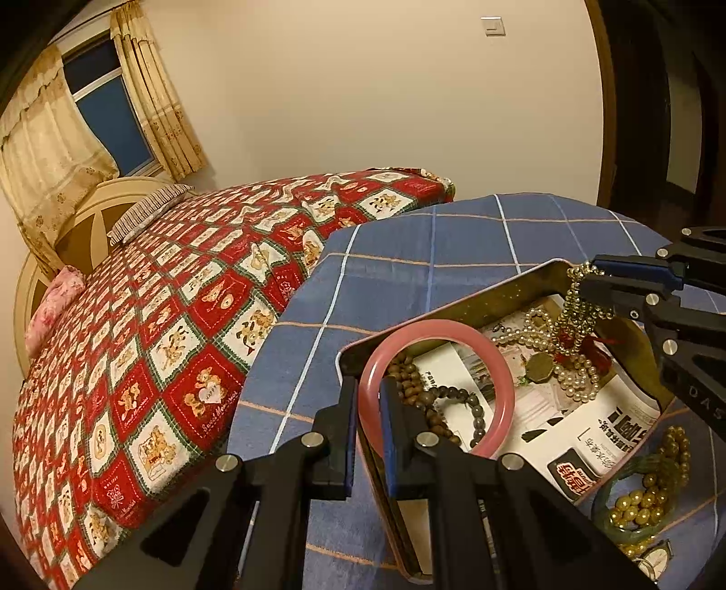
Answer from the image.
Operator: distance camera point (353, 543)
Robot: 12.4 cm.
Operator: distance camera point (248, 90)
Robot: 143.7 cm.
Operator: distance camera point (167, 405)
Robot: 24.3 cm.
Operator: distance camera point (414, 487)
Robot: 6.1 cm.
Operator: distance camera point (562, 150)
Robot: 84.0 cm.
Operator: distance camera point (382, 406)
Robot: 10.0 cm.
